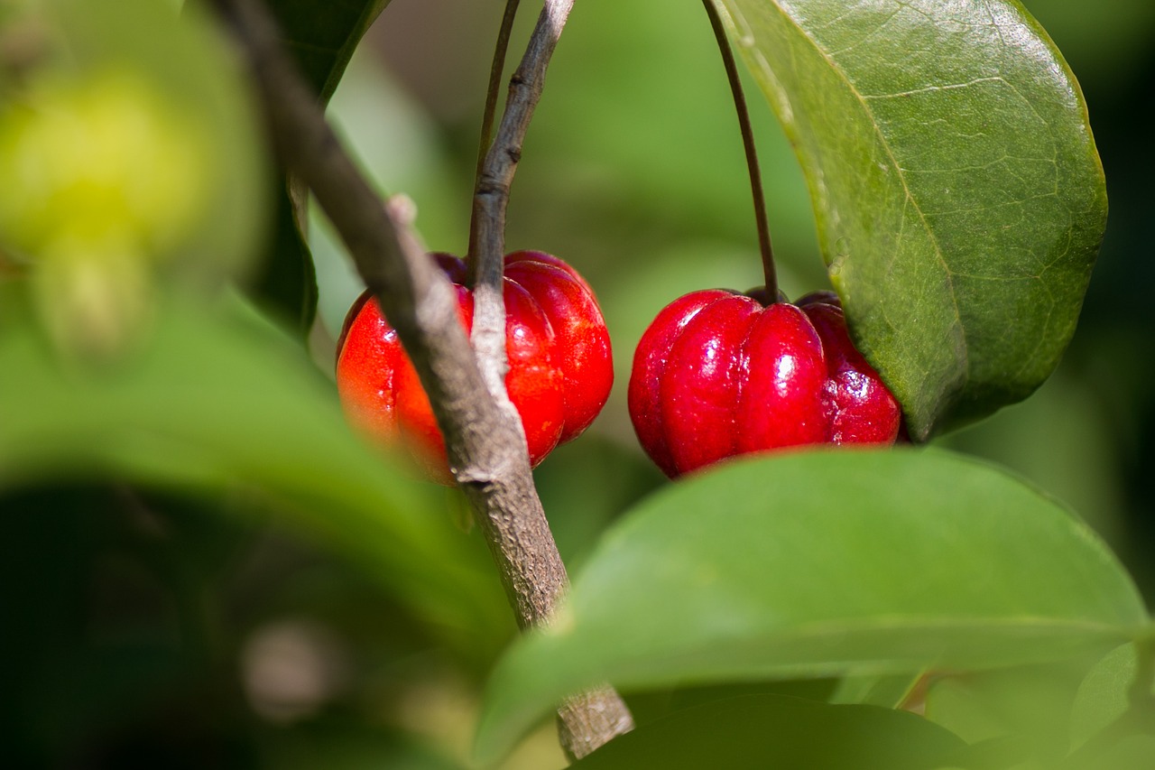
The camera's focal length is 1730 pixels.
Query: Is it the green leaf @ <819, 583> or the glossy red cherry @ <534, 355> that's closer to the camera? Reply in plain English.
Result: That would be the green leaf.
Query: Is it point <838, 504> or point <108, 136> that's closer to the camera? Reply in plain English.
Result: That would be point <108, 136>.
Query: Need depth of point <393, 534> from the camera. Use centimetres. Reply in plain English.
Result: Estimated at 10.1 cm.
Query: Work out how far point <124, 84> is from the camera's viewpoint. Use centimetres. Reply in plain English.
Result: 9.9 cm from the camera.
